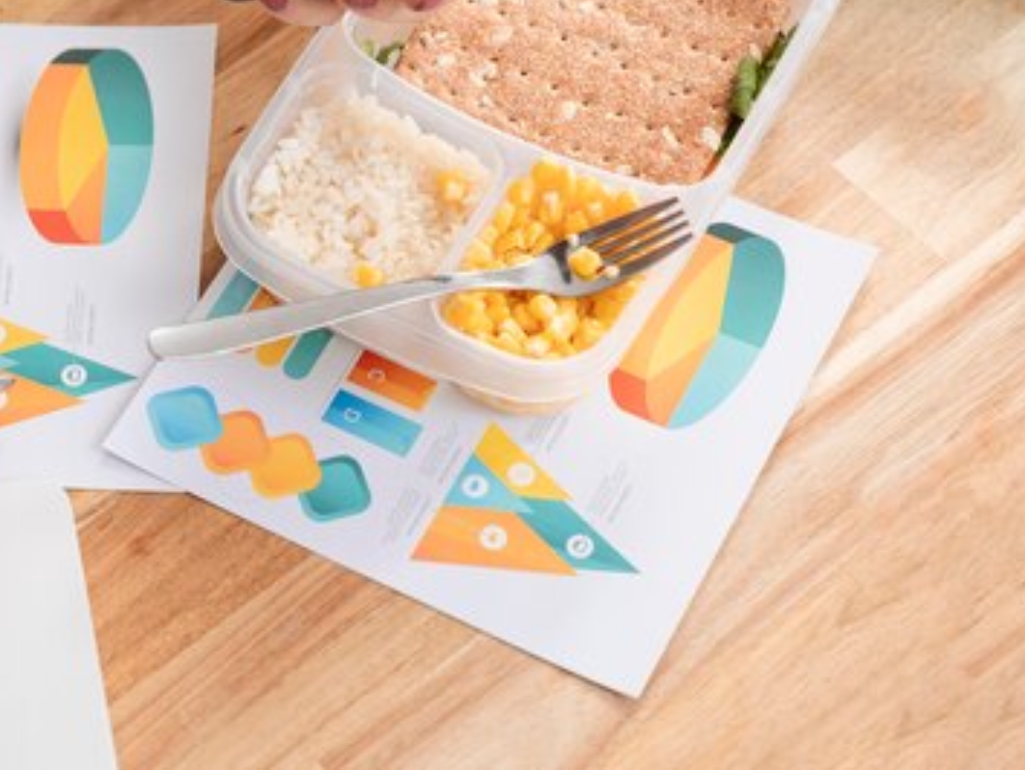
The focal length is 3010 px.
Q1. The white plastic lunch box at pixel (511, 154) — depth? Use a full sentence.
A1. In this image, the depth of the white plastic lunch box at pixel (511, 154) is roughly 41.3 in.

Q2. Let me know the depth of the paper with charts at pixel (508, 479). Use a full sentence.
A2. The paper with charts at pixel (508, 479) lies at roughly 39.7 in from the camera.

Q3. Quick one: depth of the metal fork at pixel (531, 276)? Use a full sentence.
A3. The metal fork at pixel (531, 276) has a depth from the camera of 39.7 in.

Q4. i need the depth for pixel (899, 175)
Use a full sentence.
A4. Pixel (899, 175) is at a depth of 42.0 in.

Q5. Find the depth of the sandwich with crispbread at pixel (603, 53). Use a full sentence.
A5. The camera depth at the sandwich with crispbread at pixel (603, 53) is 42.3 in.

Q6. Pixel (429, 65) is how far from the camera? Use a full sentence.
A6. The camera sees pixel (429, 65) at a depth of 42.3 in.

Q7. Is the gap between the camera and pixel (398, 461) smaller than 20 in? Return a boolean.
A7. false

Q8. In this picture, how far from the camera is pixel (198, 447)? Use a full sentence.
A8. In this image, the depth of pixel (198, 447) is roughly 40.2 in.

